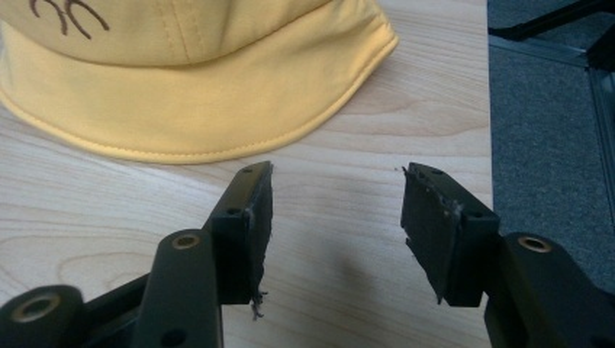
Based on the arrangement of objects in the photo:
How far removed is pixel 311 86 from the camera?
15.2 cm

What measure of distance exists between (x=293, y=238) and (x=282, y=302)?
0.085 feet

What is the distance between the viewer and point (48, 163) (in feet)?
0.478

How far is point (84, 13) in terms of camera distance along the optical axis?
110mm

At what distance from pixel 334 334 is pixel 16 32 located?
0.598 feet

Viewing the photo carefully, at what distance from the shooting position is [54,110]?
14.3cm

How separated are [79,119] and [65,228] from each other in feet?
0.160

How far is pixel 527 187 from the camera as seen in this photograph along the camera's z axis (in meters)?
0.857

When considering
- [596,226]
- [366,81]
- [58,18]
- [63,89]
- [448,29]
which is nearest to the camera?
[58,18]

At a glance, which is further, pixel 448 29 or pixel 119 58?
pixel 448 29

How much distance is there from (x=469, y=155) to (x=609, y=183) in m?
1.051

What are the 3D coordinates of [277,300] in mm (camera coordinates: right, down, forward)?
(-11, 49, 123)

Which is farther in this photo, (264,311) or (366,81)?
(366,81)

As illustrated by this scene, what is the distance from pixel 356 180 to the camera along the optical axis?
14.9 cm

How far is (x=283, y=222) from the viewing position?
13.8 cm

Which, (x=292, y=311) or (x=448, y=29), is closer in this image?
(x=292, y=311)

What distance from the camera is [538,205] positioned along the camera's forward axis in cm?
83.4

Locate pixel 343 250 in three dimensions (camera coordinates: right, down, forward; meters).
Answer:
(0.016, 0.032, 0.133)

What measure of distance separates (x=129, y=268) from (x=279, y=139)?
0.084m

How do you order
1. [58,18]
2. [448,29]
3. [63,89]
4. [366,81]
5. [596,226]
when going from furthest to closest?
[596,226] → [448,29] → [366,81] → [63,89] → [58,18]

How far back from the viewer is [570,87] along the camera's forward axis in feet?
3.411

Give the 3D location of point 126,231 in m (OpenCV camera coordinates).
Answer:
(-0.076, 0.024, 0.132)

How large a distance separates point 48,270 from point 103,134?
0.060m
